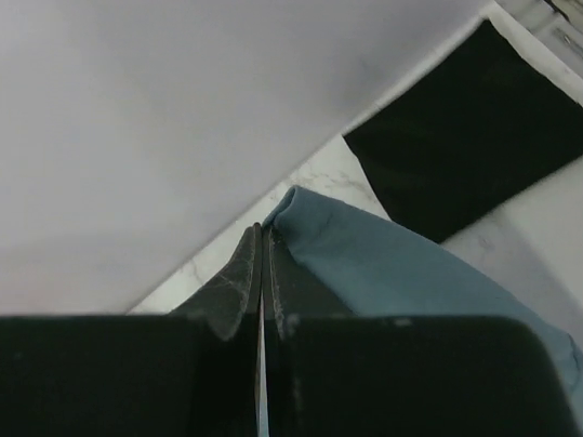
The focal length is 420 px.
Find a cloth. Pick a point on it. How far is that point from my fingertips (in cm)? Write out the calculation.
Where the fingertips would meet: pixel (263, 237), depth: about 14.9 cm
Cloth: pixel (482, 128), depth: about 47.4 cm
Ahead = object depth - fingertip depth = 47.4 - 14.9 = 32.5 cm
Right of the fingertips: about 24.4 cm
Down from the fingertips: about -7.7 cm
Total distance = sqrt(ahead^2 + right^2 + down^2) = sqrt(32.5^2 + 24.4^2 + (-7.7)^2) = 41.4 cm
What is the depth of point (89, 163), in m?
0.510
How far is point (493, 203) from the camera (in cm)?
45.7
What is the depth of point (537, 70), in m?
0.454
